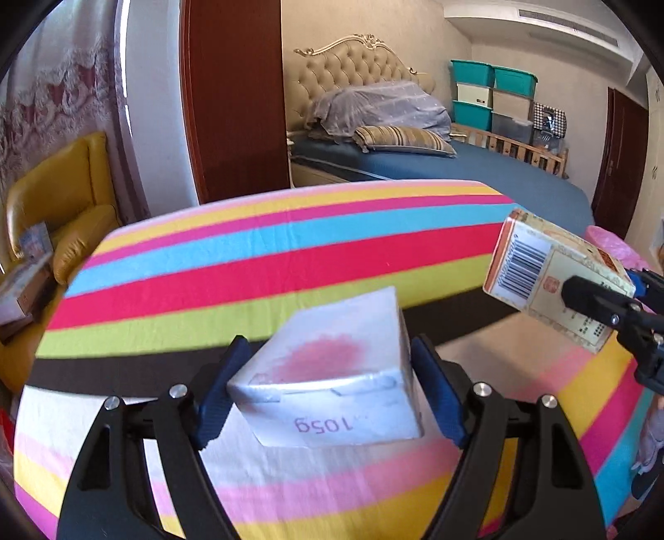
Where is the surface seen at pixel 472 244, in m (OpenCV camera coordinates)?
(0.172, -0.035, 0.279)

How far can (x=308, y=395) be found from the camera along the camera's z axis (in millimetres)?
81

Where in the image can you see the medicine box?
(552, 287)

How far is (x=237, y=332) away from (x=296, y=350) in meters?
0.100

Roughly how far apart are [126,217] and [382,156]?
1557mm

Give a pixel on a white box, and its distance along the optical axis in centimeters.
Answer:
[332, 386], 7.9 centimeters

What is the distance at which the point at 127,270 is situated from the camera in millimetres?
261

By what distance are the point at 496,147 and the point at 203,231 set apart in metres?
3.513

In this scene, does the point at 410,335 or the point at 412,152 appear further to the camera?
the point at 412,152

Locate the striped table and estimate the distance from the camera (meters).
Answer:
(291, 258), 0.262 meters

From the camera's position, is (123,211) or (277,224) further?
(123,211)

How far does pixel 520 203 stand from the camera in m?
0.764

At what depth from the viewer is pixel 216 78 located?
447 mm

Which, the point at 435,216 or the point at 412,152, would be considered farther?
the point at 412,152

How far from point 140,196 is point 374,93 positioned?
167.6 cm

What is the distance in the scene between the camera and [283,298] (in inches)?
8.55

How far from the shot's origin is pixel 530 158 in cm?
216.3

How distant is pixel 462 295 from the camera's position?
213 millimetres

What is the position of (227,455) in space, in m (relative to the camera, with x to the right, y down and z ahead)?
(-0.061, 0.107, 0.113)

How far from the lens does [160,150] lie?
0.984 m
